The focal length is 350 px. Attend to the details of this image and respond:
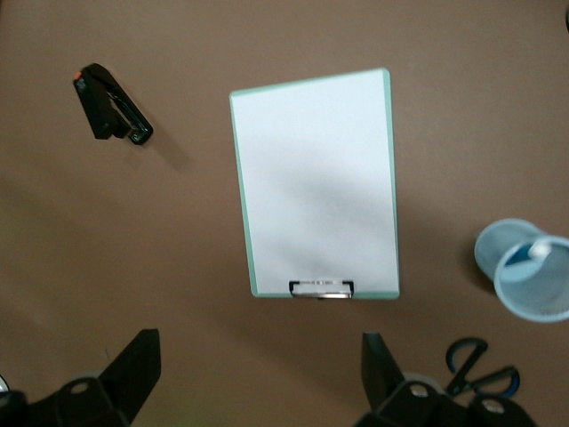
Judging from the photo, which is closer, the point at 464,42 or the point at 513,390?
the point at 464,42

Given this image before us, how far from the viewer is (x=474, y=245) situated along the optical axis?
44.6 centimetres

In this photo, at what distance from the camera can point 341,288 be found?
0.495m

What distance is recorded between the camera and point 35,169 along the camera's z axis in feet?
2.015

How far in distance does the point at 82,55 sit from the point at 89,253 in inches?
13.16

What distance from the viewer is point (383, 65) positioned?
0.439 metres

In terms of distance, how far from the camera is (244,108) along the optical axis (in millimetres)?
494

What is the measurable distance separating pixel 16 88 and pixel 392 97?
24.78 inches

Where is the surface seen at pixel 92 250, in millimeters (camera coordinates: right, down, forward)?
(-346, 63, 611)

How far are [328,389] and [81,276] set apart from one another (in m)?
0.480

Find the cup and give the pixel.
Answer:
(536,253)

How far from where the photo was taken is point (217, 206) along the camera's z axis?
0.533m

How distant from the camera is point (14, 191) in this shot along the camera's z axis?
63.6 cm

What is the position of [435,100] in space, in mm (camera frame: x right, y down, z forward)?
(187, -145, 430)

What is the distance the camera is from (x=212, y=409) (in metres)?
0.601

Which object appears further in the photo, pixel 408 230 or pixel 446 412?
pixel 408 230

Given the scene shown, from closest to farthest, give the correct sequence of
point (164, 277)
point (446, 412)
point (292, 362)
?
point (446, 412) < point (292, 362) < point (164, 277)

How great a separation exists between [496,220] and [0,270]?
878mm
